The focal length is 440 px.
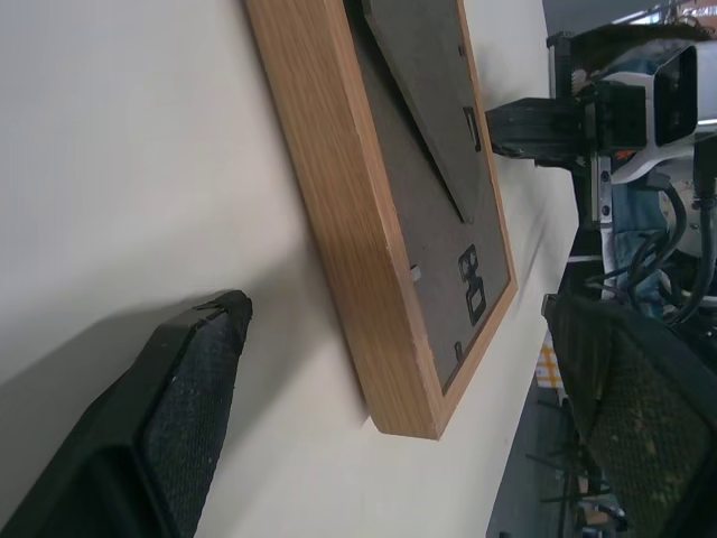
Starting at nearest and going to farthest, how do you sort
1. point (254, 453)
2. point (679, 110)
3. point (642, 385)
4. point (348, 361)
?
point (642, 385) → point (254, 453) → point (348, 361) → point (679, 110)

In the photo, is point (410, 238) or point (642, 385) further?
point (410, 238)

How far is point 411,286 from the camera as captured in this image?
0.384 feet

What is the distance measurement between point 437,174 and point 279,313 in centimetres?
7.0

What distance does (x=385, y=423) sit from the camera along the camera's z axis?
134 millimetres

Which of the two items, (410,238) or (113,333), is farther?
(410,238)

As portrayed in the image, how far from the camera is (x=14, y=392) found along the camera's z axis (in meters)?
0.069

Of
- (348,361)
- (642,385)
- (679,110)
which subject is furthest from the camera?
(679,110)

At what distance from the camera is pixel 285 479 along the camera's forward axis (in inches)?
4.35

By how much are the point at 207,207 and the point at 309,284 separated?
3.6 cm

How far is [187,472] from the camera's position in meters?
0.069

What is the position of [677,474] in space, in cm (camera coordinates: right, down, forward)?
(4.5, 2.9, 6.1)

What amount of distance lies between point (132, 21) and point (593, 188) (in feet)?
0.806

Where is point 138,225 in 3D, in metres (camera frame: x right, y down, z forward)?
(-0.042, -0.009, 0.084)

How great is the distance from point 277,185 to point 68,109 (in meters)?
0.050

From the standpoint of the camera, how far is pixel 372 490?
144 millimetres

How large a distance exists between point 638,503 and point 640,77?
9.82 inches

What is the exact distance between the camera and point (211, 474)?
0.077 m

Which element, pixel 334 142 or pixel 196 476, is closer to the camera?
pixel 196 476

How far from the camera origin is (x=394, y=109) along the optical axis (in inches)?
4.78

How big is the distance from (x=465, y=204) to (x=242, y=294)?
0.103m

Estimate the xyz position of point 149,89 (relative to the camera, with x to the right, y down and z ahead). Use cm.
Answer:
(-4.1, -3.6, 8.6)

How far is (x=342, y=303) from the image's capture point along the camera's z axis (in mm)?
121
